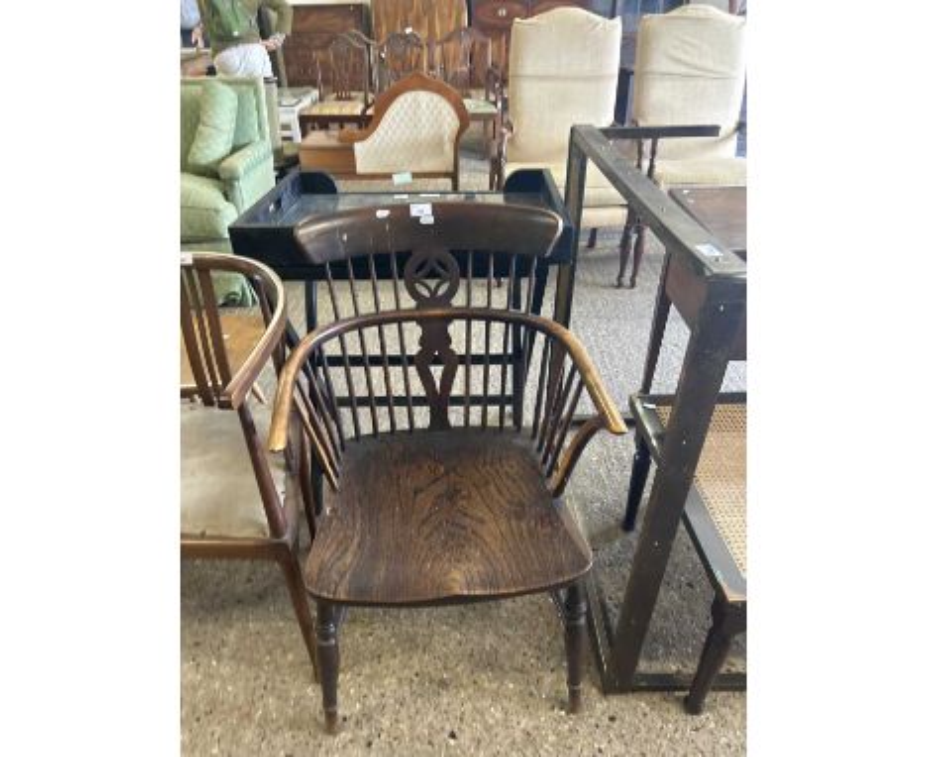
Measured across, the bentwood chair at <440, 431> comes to 2.0 ft.
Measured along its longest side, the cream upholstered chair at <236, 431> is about 2.4 ft.
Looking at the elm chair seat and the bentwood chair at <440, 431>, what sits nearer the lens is the elm chair seat.
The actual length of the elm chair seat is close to 1.3 ft.
